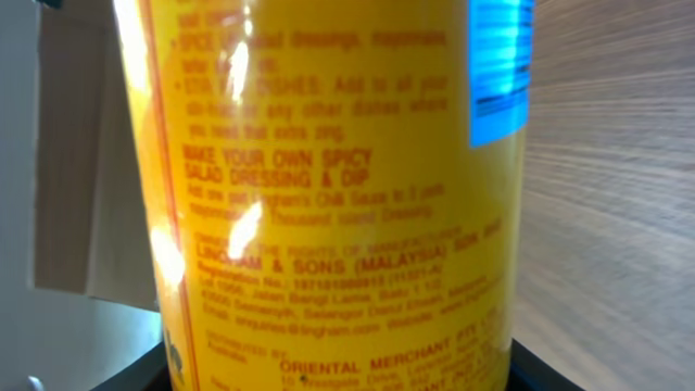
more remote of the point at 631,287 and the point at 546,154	the point at 546,154
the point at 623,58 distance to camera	7.3 inches
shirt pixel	not visible
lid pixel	can't see any lid
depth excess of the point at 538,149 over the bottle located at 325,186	7.5 inches
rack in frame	no
